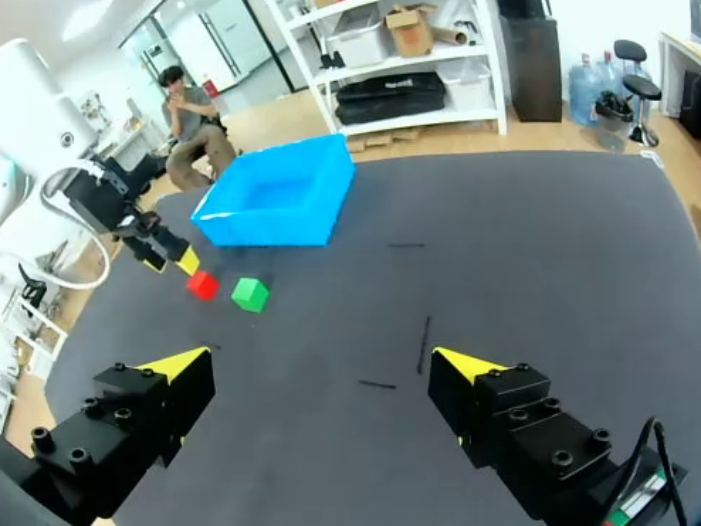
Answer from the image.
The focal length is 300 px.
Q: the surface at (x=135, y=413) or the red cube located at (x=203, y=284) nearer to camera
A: The surface at (x=135, y=413)
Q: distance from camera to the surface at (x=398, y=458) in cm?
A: Roughly 20.9 centimetres
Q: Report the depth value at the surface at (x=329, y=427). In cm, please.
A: Roughly 24.5 centimetres
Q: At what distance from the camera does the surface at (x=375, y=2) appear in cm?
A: Roughly 126.1 centimetres
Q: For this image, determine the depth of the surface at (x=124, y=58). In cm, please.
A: Roughly 280.5 centimetres
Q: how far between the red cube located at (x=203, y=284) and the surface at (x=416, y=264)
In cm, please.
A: Roughly 29.1 centimetres
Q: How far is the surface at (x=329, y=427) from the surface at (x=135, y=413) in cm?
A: Roughly 22.0 centimetres
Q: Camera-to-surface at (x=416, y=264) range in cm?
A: Roughly 32.6 centimetres
